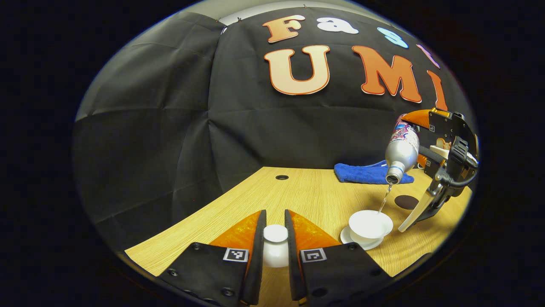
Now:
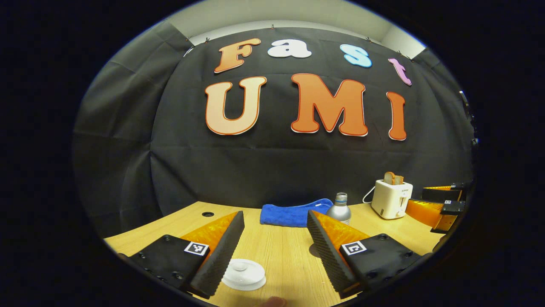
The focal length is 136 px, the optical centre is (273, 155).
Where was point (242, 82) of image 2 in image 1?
[304, 49]
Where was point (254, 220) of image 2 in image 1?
[332, 179]
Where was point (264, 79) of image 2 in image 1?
[326, 47]
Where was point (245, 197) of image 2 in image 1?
[317, 156]
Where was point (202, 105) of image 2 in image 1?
[262, 71]
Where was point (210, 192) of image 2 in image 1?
[278, 155]
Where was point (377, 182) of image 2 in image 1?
[432, 147]
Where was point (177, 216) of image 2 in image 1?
[247, 185]
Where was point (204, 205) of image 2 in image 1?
[272, 169]
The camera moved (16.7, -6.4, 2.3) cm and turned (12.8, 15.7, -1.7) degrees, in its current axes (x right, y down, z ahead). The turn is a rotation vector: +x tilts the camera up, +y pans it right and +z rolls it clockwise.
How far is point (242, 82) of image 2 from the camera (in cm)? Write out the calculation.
In image 1: (304, 49)
Lens distortion: too large to triangulate
Depth ≈ 54.0 cm
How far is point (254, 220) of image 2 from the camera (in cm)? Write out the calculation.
In image 1: (332, 179)
Lens distortion: too large to triangulate
Depth ≈ 48.0 cm
